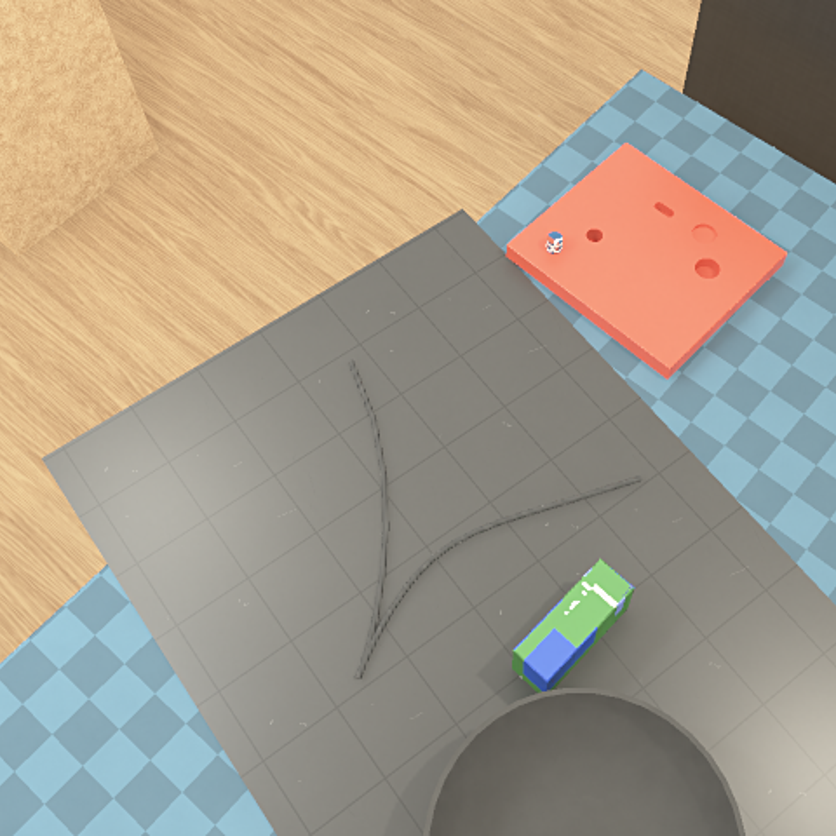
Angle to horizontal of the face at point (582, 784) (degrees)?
4
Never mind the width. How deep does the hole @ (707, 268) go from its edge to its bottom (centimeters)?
1
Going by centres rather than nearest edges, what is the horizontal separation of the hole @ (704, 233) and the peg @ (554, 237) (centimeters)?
11
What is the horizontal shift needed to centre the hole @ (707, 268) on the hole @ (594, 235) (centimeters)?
8
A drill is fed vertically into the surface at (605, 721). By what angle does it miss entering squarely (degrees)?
52
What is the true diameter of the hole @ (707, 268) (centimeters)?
2
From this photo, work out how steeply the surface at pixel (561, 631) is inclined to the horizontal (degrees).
0
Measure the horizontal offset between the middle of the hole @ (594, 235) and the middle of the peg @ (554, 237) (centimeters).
3
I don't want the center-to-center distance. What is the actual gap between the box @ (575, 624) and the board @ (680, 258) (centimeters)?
16
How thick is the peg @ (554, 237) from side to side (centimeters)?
1
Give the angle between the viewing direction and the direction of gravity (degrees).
28
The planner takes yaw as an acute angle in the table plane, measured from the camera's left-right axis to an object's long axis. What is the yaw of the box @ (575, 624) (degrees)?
45
